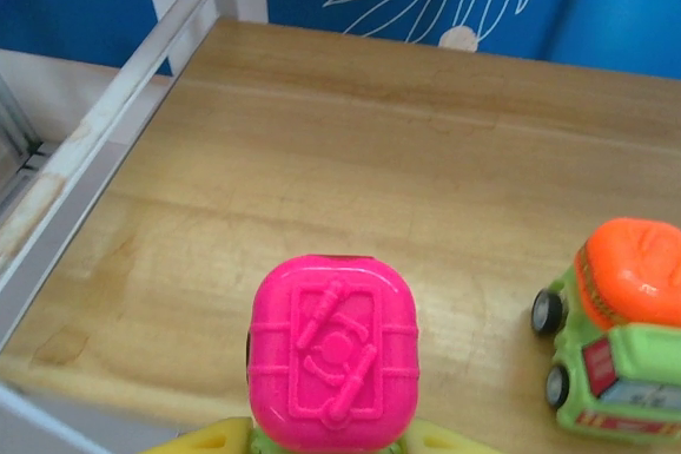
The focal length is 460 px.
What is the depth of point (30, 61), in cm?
58.0
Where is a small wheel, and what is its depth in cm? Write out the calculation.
Location: (559, 377)
Opposite edges: (557, 364), (557, 408)
Apparent size = 408 − 364 = 44 px
Physical size ≈ 1.1 cm
Distance = focal length × physical size / apparent size = 460 × 1.1 / 44 = 11.5 cm
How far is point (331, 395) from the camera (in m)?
0.069
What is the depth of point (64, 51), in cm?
55.5
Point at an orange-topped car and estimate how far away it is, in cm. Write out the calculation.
Location: (621, 311)
Opposite edges: (615, 219), (615, 436)
Apparent size = 436 − 219 = 217 px
Physical size ≈ 5.5 cm
Distance = focal length × physical size / apparent size = 460 × 5.5 / 217 = 11.7 cm
